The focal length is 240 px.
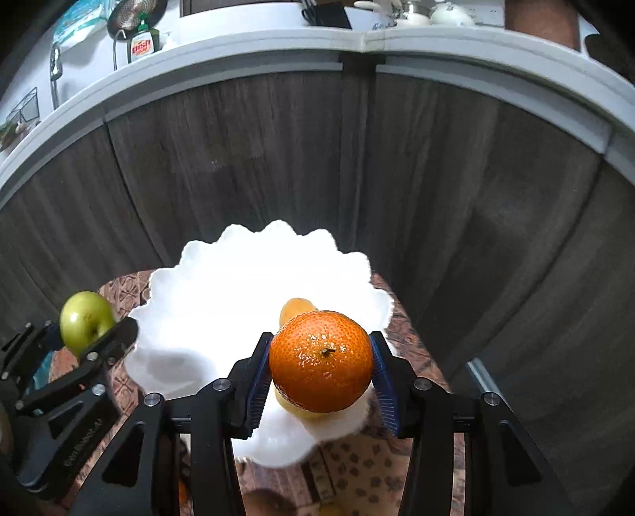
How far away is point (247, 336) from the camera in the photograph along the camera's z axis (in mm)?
272

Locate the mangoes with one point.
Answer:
(296, 310)

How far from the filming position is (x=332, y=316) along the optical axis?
0.338 feet

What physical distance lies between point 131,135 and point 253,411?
419 mm

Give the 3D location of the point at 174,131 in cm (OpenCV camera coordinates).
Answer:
(-22.7, -22.1, 28.2)

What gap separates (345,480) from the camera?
0.166 m

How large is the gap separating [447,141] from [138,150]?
445mm

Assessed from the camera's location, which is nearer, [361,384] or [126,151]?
[361,384]

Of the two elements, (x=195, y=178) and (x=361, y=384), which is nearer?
(x=361, y=384)

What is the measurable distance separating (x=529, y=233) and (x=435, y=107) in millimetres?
183

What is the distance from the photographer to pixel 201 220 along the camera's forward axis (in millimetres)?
413

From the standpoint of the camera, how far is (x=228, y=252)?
30.9 centimetres

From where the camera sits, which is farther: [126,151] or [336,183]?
[336,183]

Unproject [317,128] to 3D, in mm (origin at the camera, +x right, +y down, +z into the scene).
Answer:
(-6, -253, 373)

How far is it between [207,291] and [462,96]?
388mm

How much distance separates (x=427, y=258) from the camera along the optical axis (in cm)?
35.0

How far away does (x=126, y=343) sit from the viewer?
0.382ft

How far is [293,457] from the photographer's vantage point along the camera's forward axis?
141 mm
